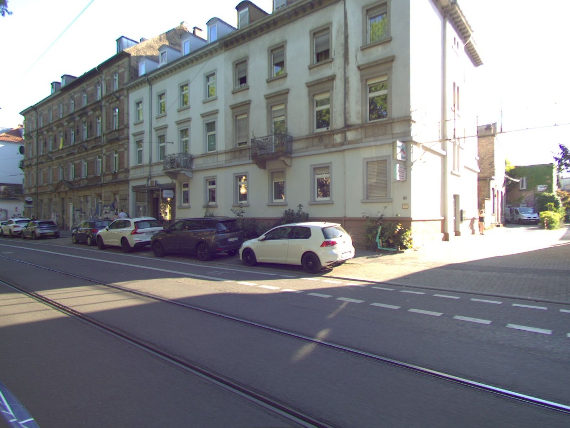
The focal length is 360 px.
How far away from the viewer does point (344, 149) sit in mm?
17032

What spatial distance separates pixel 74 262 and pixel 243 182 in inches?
437

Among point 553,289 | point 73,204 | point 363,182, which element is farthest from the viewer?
point 73,204

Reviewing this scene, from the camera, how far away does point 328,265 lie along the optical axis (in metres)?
10.4

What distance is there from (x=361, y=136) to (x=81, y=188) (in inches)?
1209

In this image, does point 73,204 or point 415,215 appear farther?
point 73,204

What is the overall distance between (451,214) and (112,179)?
27.7 metres

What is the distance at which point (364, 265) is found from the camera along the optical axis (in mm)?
11309

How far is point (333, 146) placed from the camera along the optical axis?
17.5 metres

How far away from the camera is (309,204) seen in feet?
60.5

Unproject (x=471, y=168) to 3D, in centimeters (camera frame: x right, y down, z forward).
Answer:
(1255, -295, 2410)

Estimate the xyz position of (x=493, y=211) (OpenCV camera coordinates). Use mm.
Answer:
(19677, -205, 33797)

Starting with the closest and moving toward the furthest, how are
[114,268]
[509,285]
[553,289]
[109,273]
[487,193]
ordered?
1. [553,289]
2. [509,285]
3. [109,273]
4. [114,268]
5. [487,193]

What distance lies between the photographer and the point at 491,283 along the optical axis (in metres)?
8.43

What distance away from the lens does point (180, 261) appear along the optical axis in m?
13.8

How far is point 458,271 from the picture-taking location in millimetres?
9880

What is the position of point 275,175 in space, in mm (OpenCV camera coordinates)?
(-560, -2113, 20113)

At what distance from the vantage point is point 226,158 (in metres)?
22.5

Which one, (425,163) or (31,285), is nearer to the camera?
(31,285)

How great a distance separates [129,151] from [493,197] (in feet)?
109

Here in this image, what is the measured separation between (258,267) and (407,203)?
283 inches

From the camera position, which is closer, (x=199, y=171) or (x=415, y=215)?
(x=415, y=215)

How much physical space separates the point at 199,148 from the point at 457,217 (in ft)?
55.1
